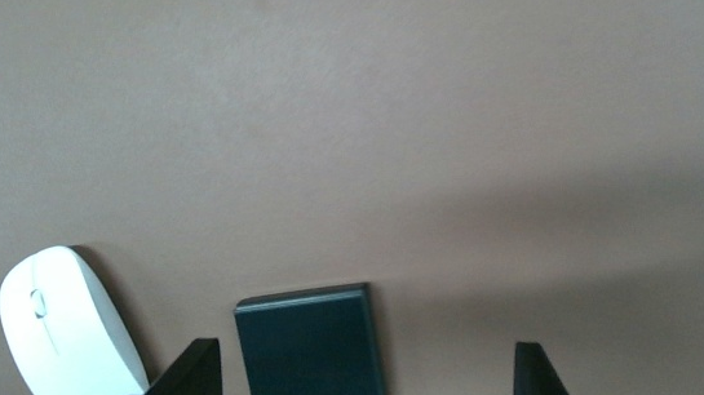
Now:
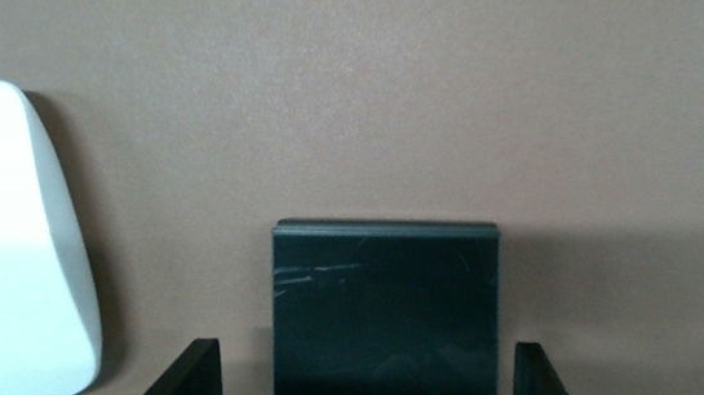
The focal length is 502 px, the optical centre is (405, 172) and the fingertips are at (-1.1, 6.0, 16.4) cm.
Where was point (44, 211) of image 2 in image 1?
[101, 321]
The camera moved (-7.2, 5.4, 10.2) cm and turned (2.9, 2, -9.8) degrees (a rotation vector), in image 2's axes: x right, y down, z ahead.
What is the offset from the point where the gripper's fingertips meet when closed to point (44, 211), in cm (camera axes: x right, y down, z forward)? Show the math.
In image 1: (101, 321)
Lens distortion: small
With the camera's turn undone = (101, 321) rotated by (-2.9, -2, 9.8) degrees = (48, 295)
Disparity in y = 295 − 211 = 84 px
Pixels from centre = 295 − 172 = 123 px
Depth = (focal length × move down − pixels from centre × move ahead) / disparity = (502 × 5.4 − 123 × 10.2) / 84 = (2710.8 − 1254.6) / 84 = 1456.2 / 84 = 17.3 cm
Right of the camera ≈ -12.6 cm
Down from the camera ≈ 1.4 cm
From the fingertips = (right, down, depth) − fingertips = (-12.6, 1.4, 17.3) − (-1.1, 6.0, 16.4) = (-11.5, -4.6, 0.9) cm
Would the fingertips close on that exact spot? no
